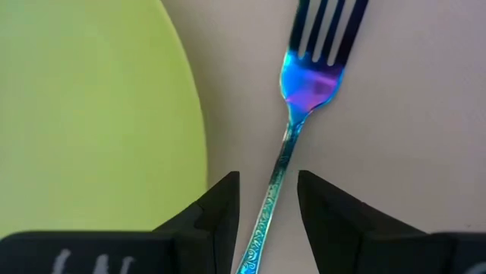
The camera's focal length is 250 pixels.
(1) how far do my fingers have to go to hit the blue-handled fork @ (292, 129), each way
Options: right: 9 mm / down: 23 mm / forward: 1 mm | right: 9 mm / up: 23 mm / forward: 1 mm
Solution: right: 9 mm / up: 23 mm / forward: 1 mm
